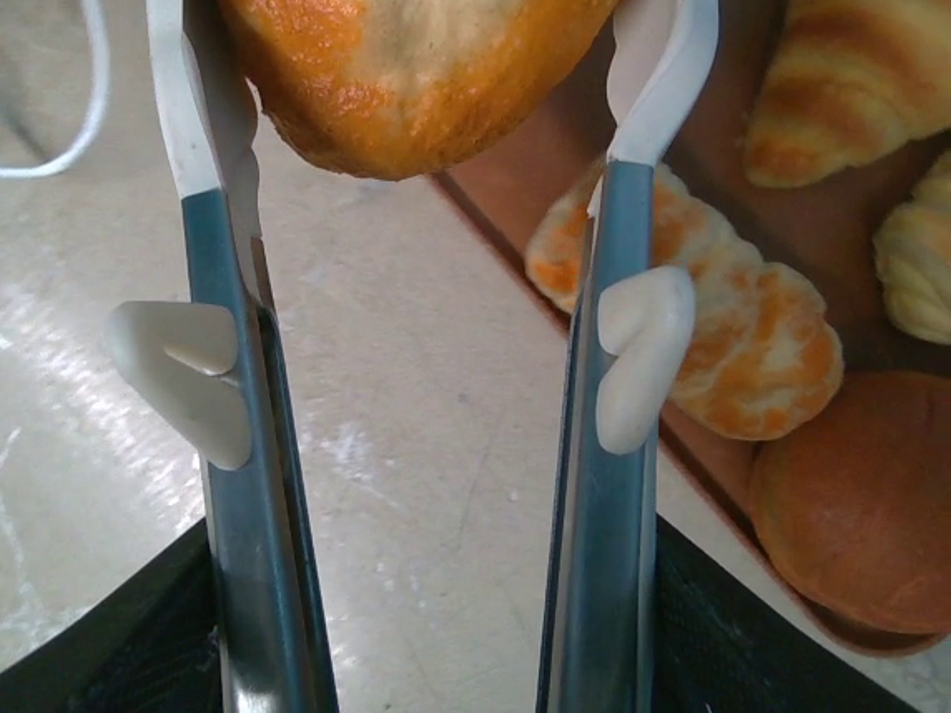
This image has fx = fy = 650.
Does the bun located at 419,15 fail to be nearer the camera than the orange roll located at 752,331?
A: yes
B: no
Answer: B
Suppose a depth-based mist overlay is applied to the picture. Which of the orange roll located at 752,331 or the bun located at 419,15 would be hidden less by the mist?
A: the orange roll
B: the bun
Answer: B
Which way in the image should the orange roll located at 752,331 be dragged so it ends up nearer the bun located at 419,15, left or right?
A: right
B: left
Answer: B
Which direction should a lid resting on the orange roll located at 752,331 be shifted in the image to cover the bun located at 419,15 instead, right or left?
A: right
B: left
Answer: B
